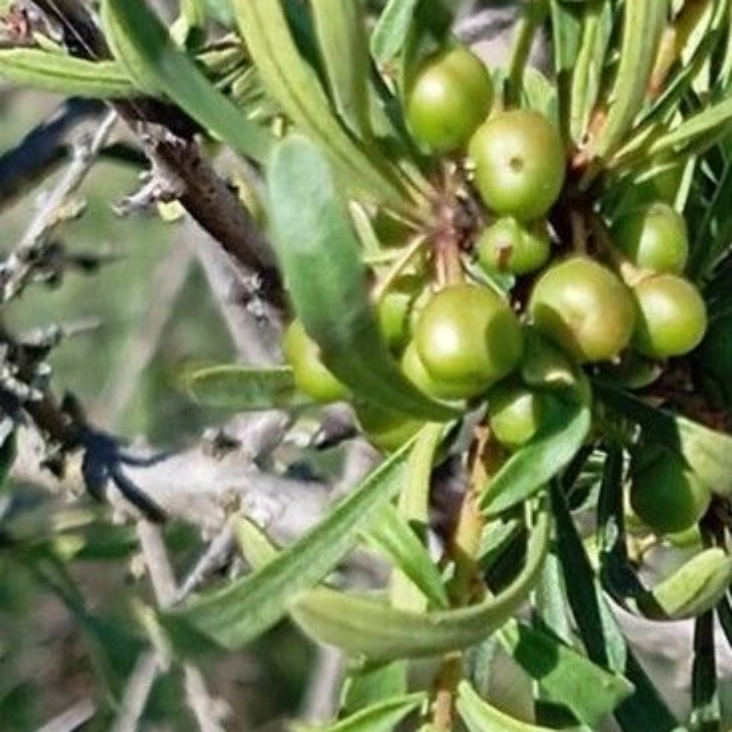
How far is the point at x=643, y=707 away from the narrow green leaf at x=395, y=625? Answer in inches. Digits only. 1.5
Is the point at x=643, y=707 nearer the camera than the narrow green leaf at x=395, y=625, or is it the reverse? narrow green leaf at x=395, y=625
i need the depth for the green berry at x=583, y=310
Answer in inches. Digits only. 7.6
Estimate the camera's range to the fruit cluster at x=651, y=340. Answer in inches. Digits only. 7.8
